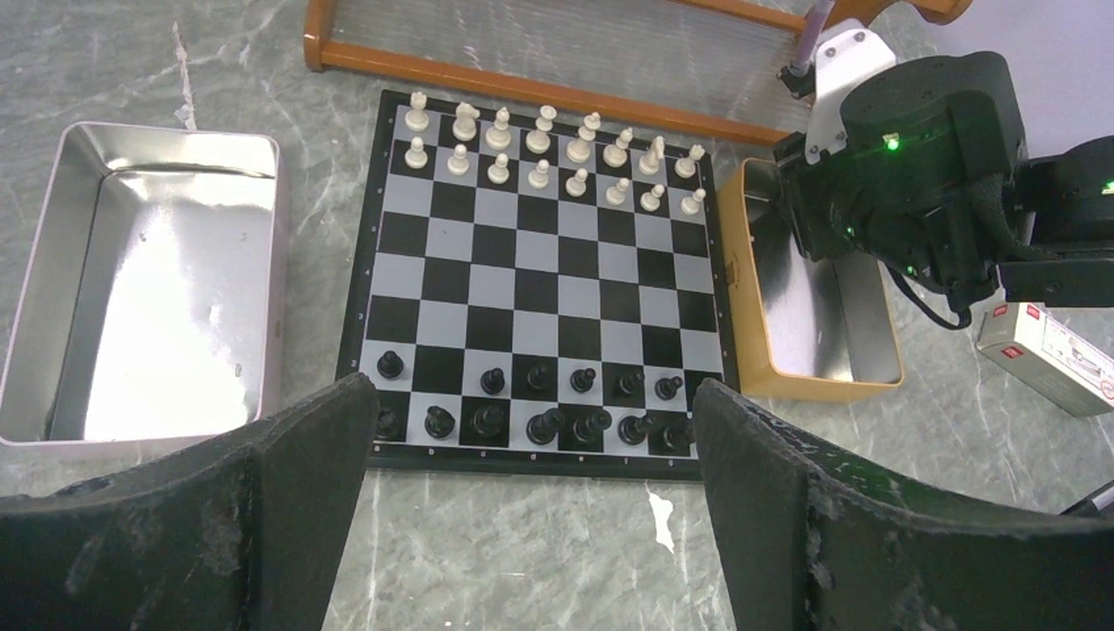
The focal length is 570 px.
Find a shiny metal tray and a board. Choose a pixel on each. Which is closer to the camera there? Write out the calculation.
Shiny metal tray: at (145, 349), depth ≈ 33.7 cm
Board: at (516, 276), depth ≈ 40.4 cm
Depths: 33.7 < 40.4
Answer: shiny metal tray
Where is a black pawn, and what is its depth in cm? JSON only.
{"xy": [388, 364], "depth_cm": 34.6}
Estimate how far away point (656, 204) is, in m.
0.456
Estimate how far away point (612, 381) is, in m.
0.394
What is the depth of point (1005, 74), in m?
0.265
